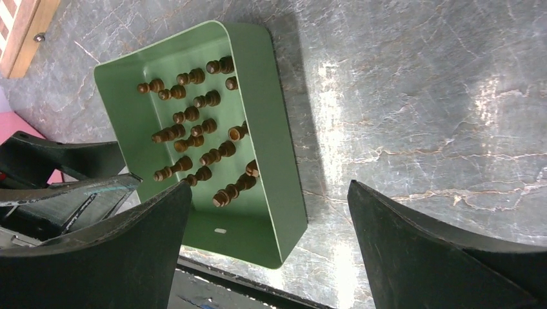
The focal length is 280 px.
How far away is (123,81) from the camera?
304 millimetres

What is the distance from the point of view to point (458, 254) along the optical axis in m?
0.062

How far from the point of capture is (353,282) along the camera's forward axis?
0.279 meters

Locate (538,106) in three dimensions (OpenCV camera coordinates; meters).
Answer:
(0.157, -0.029, 0.162)

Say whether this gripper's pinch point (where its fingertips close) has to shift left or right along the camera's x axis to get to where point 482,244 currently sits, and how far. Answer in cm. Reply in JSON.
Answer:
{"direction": "right", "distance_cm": 5.1}

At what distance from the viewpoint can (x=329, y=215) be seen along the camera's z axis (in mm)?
265

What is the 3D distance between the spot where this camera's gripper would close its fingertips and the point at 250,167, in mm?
115

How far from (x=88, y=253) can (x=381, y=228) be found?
0.095 m

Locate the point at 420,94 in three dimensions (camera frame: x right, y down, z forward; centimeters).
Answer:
(10.2, -4.2, 19.1)

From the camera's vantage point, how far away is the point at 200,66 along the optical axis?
27.9 centimetres

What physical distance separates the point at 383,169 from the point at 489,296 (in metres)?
0.172

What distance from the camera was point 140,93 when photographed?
316 millimetres

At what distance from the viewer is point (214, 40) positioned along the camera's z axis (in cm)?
25.4

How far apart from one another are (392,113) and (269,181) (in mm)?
106

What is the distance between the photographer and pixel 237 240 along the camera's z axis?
28.0 cm

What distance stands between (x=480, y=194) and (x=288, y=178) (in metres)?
0.143

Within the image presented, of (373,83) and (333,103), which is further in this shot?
(333,103)

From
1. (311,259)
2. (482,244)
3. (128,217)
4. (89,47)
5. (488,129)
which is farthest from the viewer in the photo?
(89,47)

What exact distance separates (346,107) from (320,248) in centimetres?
15.0

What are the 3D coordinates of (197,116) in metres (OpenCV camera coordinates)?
(-0.080, -0.041, 0.299)

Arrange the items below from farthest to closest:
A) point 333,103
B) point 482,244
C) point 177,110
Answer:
1. point 177,110
2. point 333,103
3. point 482,244

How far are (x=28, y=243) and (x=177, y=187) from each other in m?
0.178

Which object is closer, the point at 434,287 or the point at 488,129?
the point at 434,287

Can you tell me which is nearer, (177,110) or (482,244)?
(482,244)

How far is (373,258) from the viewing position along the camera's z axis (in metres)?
0.115

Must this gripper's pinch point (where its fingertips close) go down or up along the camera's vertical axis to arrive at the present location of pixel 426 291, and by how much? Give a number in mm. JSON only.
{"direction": "down", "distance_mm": 20}

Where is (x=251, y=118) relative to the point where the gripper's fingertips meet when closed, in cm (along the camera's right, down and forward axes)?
(-1.3, -4.4, 5.4)
